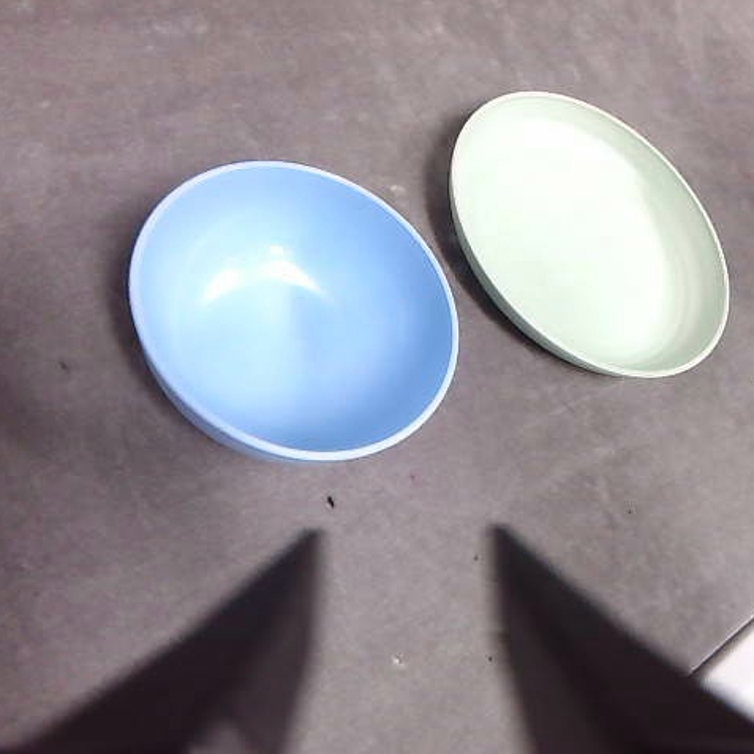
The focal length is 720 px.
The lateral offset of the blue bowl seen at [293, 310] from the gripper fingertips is 2.2 in to the left.
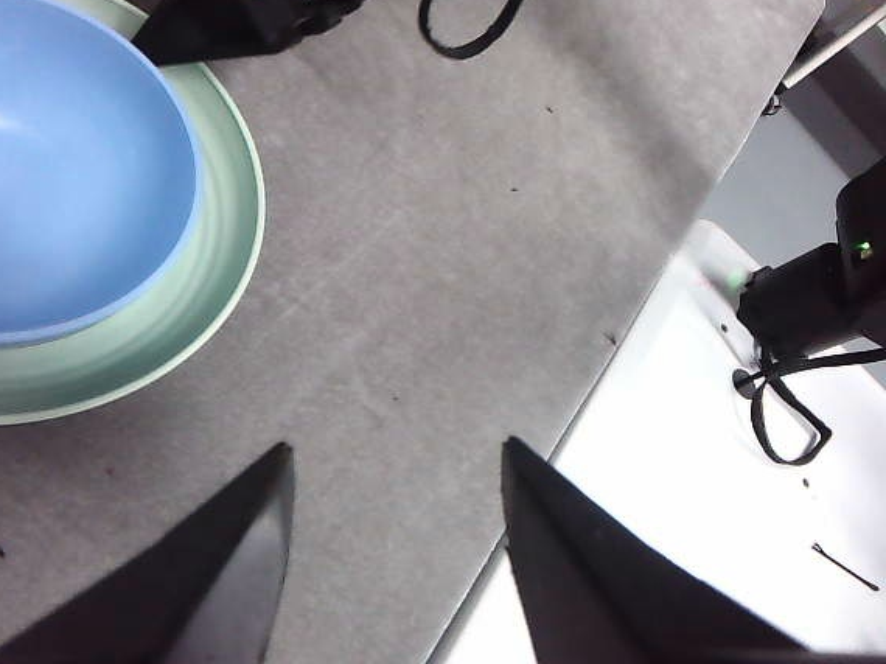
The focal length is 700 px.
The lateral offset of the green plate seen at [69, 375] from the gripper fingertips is 4.9 in to the left.
